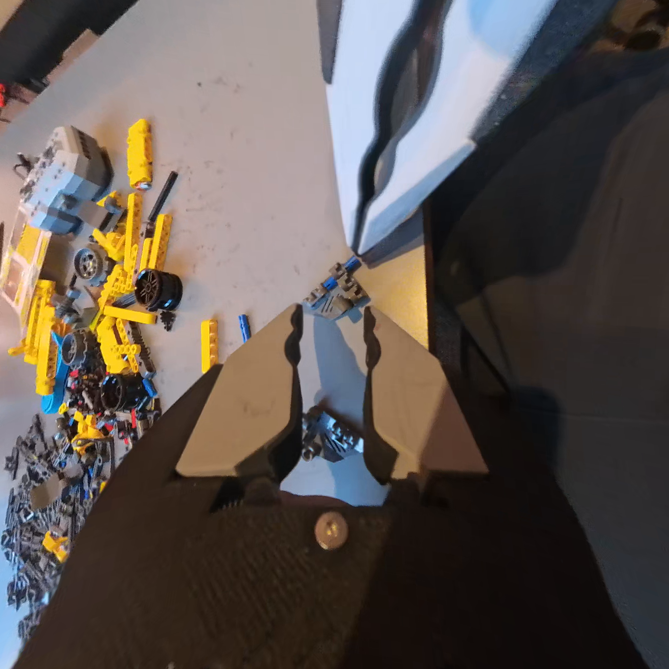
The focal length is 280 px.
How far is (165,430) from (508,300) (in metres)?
0.227

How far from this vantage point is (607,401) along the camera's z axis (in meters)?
0.172

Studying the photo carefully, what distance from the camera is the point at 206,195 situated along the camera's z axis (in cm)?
22.0

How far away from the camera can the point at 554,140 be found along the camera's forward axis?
191 mm

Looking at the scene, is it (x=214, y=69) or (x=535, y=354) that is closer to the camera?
(x=535, y=354)

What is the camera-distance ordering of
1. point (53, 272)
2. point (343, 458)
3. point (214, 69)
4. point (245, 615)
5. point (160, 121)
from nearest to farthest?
point (245, 615) < point (343, 458) < point (214, 69) < point (160, 121) < point (53, 272)

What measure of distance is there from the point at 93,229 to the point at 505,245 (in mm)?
391

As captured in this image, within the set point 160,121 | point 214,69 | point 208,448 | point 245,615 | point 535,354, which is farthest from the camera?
point 160,121

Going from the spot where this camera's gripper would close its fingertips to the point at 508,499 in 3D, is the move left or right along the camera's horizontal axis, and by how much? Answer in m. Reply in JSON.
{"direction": "right", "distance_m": 0.036}

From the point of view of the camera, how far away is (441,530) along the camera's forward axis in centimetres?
5.0

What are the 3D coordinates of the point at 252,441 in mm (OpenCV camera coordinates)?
(-20, 26, 69)

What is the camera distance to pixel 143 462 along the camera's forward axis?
64mm

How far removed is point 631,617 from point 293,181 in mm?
320

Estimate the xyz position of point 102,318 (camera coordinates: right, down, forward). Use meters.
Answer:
(-0.222, -0.015, 0.268)

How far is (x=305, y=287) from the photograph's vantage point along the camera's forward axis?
0.175 m

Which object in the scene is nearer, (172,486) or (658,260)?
(172,486)

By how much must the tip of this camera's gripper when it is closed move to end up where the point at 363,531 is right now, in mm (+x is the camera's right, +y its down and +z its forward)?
(5, 50, -103)

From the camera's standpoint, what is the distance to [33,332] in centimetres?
30.1

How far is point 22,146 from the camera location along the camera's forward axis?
1.290 ft

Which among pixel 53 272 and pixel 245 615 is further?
pixel 53 272

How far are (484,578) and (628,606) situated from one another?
8.31 inches

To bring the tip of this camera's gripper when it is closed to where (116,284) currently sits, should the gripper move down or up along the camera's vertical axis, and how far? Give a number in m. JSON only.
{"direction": "up", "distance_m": 0.030}

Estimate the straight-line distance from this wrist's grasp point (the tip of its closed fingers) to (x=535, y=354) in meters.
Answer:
0.152

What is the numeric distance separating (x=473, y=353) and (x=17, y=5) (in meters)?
0.569

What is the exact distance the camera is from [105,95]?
0.298 meters

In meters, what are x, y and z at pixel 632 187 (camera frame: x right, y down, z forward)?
(0.181, -0.089, 0.170)

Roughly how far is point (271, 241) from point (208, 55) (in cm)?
17.9
